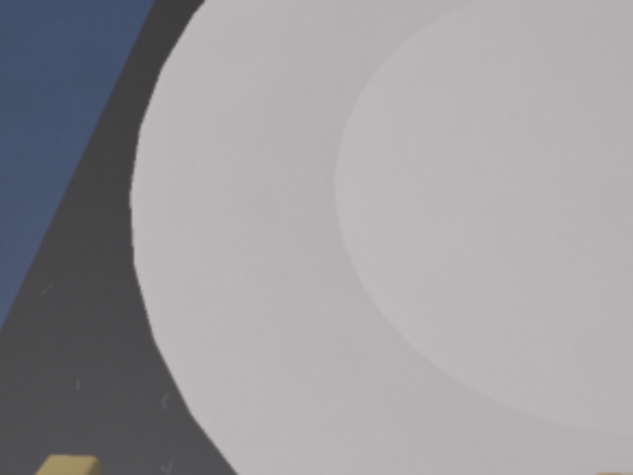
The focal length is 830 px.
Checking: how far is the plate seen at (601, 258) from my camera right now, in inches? 8.8 inches
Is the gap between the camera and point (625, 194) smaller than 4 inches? no
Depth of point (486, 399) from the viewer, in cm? 20.7 centimetres
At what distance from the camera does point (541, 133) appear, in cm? 24.8 centimetres
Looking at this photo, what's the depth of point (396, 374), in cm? 20.9 centimetres
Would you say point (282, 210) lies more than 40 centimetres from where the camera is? no
